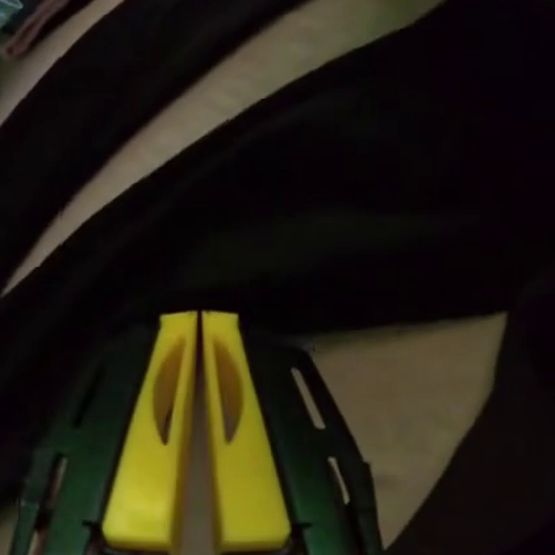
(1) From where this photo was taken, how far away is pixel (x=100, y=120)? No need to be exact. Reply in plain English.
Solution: About 312 mm.
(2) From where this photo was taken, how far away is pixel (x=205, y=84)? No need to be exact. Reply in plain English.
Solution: About 282 mm.
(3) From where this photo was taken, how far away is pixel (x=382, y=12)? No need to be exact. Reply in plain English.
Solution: About 243 mm.
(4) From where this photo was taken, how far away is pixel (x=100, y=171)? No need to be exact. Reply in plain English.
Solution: About 308 mm.
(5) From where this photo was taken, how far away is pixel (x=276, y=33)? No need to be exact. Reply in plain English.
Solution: About 269 mm.
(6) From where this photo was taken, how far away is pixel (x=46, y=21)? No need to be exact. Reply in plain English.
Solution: About 418 mm.
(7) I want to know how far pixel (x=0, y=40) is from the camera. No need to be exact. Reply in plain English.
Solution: That's 390 mm.
